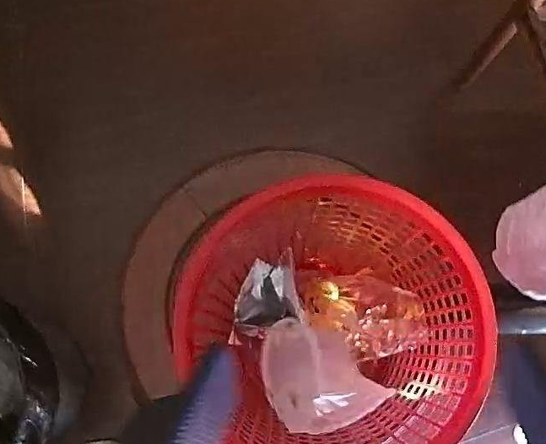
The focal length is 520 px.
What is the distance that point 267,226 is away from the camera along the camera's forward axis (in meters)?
0.377

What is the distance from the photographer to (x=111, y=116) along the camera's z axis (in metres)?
0.947

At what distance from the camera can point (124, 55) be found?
38.46 inches

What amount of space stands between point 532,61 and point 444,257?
54.5cm

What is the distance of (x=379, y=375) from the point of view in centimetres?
45.4

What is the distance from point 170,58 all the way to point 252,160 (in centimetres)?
54.8

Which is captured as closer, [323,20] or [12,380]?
[12,380]

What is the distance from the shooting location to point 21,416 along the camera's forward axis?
59.6cm

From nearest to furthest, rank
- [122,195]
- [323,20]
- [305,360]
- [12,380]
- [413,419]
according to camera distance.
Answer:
[413,419] → [305,360] → [12,380] → [122,195] → [323,20]

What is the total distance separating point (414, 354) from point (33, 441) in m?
0.541

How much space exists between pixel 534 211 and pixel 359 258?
16.1 cm

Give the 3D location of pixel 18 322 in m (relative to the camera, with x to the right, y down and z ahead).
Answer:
(-0.367, 0.138, 0.667)

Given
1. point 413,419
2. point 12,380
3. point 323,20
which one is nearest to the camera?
point 413,419

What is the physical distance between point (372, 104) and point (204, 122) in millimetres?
326

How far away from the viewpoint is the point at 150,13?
1003mm

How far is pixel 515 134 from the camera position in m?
0.980

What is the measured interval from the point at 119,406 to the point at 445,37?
979 mm

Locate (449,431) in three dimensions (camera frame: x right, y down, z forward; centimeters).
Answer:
(11.0, 13.8, 30.4)

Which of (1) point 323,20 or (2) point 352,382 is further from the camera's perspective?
(1) point 323,20

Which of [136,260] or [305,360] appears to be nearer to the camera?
[305,360]

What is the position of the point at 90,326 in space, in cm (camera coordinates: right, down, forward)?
(-32.3, 17.8, 85.9)

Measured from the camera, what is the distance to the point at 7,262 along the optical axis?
0.874 m

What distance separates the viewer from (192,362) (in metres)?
0.314
